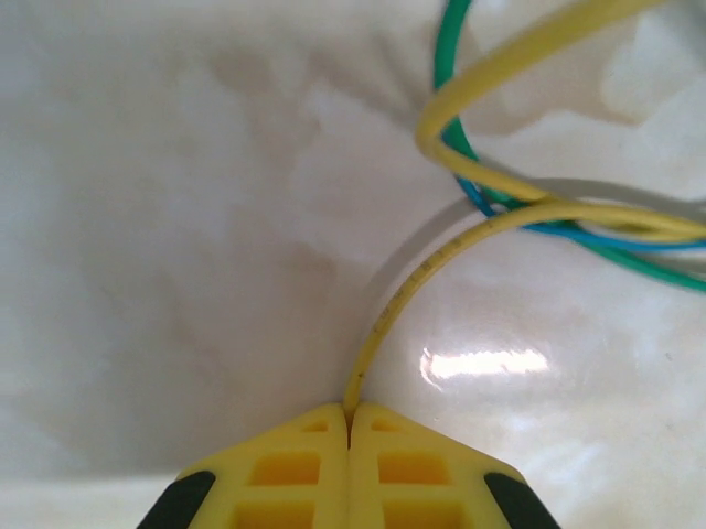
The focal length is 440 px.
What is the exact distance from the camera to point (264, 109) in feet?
0.249

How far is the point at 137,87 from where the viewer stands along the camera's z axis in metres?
0.073

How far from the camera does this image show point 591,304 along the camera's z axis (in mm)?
92

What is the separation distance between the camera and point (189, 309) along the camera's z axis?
84 millimetres

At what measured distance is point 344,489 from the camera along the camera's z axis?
0.060m

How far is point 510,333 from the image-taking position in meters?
0.092

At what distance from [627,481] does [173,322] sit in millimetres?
113

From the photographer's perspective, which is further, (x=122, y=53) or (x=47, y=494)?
(x=47, y=494)

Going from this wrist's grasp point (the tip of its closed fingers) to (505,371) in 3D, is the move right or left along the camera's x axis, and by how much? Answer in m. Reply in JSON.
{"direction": "right", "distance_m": 0.034}

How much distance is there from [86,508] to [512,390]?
0.097m

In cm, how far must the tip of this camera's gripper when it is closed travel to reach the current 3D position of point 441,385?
2.2

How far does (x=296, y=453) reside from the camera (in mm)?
72

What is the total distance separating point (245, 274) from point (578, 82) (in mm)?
72

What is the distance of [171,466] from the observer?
0.305ft

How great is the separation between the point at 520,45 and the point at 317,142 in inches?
1.58

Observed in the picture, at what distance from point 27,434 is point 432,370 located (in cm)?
8.5

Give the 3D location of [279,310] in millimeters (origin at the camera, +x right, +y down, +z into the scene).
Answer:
(-13, 8, 86)

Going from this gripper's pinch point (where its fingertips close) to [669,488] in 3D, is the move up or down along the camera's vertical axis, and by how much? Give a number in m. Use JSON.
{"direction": "down", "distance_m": 0.021}

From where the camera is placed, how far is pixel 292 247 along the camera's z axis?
83 millimetres

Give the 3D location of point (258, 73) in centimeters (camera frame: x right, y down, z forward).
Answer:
(-1.5, -3.3, 7.4)

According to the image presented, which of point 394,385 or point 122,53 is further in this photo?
point 394,385

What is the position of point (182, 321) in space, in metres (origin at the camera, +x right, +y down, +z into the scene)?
(-0.032, 0.010, 0.085)

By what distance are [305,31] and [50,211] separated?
0.055m

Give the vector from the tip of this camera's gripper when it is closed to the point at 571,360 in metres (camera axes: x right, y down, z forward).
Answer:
(0.049, -0.014, 0.001)
